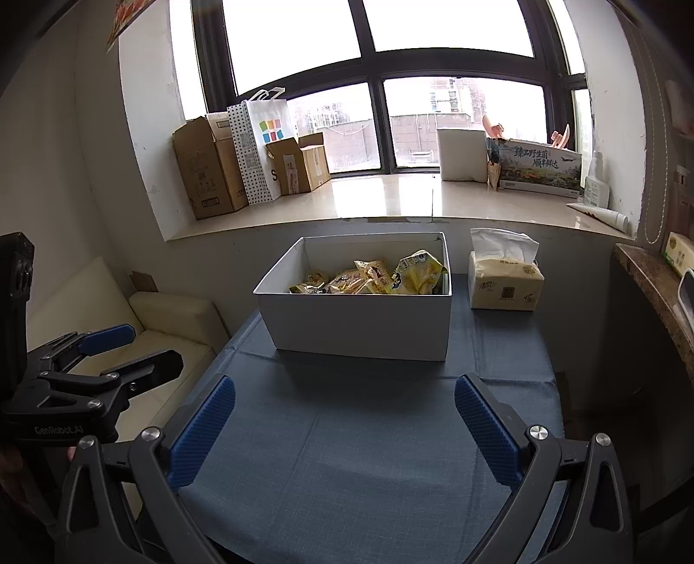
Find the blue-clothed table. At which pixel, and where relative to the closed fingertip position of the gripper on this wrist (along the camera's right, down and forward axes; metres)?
[347, 447], offset (0.005, 0.143, 0.164)

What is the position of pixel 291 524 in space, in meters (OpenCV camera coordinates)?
(-0.057, 0.249, 0.215)

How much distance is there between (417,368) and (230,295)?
71.0cm

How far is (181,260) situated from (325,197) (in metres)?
0.57

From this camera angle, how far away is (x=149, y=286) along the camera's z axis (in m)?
1.06

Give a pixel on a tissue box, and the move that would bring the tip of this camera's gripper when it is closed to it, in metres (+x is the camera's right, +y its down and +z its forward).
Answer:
(503, 277), offset (0.274, -0.075, 0.267)

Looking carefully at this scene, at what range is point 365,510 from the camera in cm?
22.2

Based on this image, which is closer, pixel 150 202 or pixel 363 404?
pixel 363 404

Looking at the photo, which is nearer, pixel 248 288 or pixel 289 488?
pixel 289 488

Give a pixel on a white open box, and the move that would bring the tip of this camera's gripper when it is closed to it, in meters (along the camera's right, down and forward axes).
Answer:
(359, 323), offset (0.023, -0.004, 0.240)

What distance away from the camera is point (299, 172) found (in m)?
0.86

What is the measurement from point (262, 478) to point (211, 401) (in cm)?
26.1

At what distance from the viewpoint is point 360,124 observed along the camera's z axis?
91.9 centimetres

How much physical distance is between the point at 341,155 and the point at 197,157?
0.60 metres

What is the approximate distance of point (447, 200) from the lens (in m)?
0.60

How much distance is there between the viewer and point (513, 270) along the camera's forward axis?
39.6cm

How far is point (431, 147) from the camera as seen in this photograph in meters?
0.90

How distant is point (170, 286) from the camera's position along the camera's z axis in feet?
3.24

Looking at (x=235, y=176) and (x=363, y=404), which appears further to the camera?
(x=235, y=176)

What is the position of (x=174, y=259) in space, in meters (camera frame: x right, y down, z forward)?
(-0.643, -0.158, 0.868)
